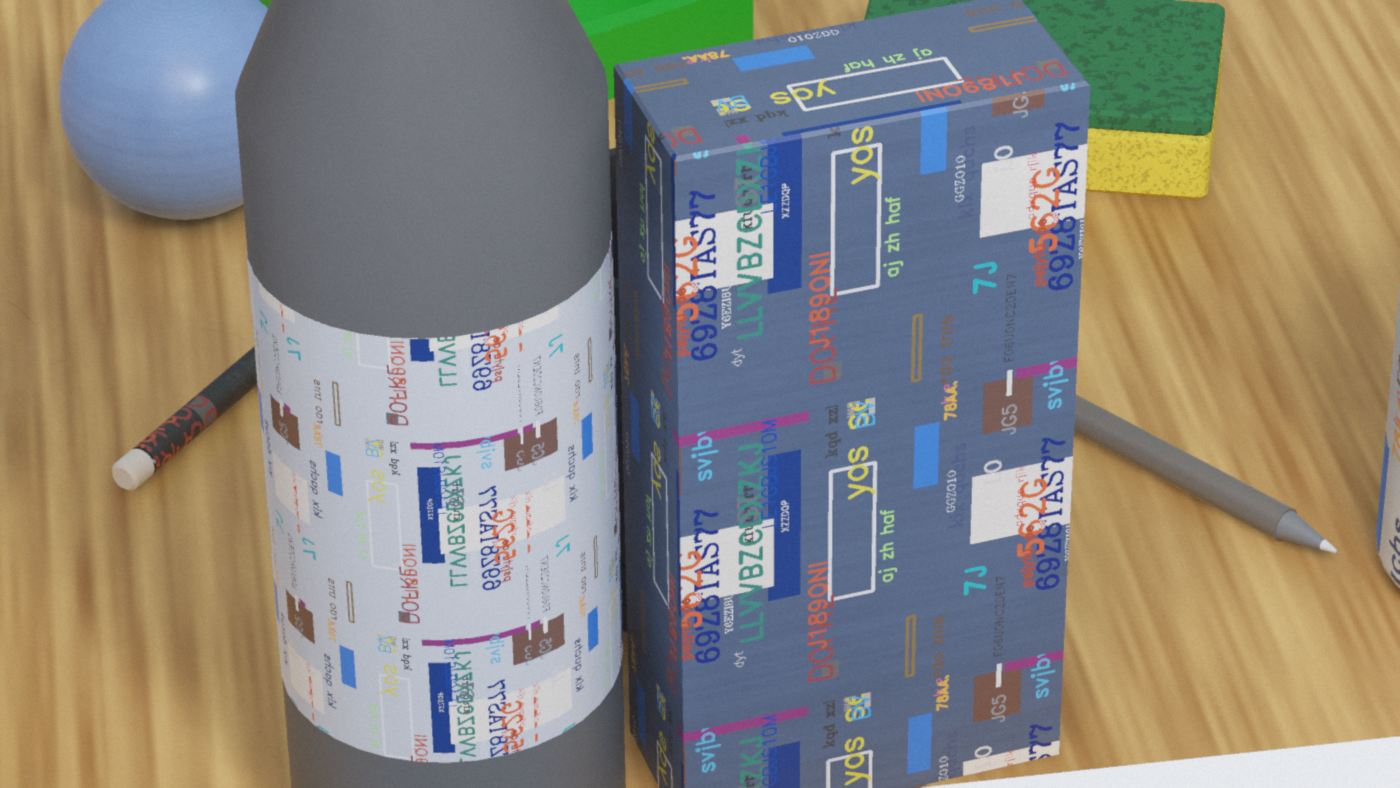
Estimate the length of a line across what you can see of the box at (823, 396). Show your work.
Actual span ≈ 9.8 cm
Endpoints: (622, 401), (1075, 390)
Span in the image = √((1075 − 622)² + (401 − 390)²) = 453 px
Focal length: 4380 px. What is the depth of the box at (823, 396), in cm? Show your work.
Distance = focal length × actual span / span in the image = 4380 × 9.8 / 453 = 94.8 cm
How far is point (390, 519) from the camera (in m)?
0.91
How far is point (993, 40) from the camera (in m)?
0.92
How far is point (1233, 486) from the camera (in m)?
1.08
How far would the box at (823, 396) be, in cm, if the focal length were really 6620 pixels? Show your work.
Distance = focal length × actual span / span in the image = 6620 × 9.8 / 453 = 143.2 cm
